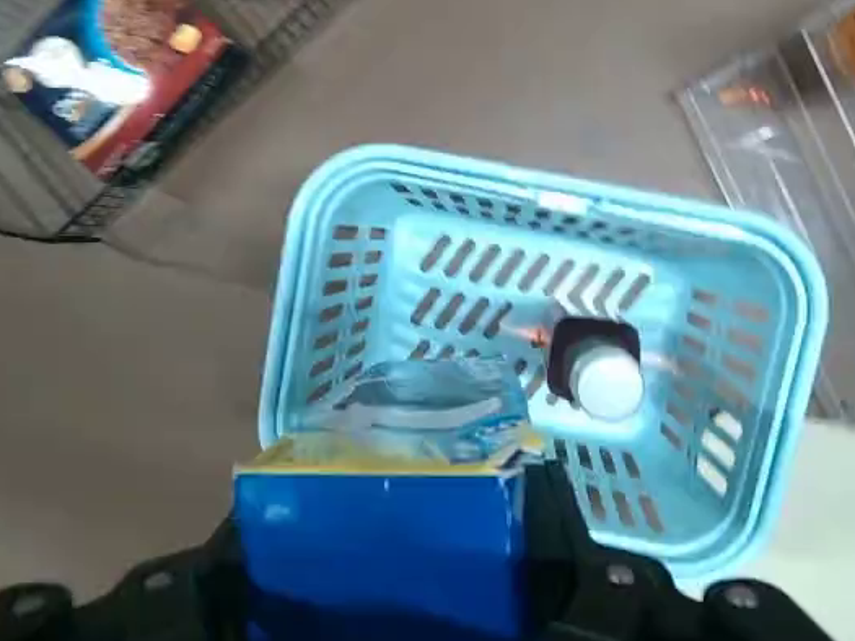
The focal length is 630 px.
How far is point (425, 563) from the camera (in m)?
0.111
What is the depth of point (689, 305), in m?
0.518
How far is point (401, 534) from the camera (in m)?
0.111
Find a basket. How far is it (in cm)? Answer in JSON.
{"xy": [429, 254], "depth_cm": 55.0}
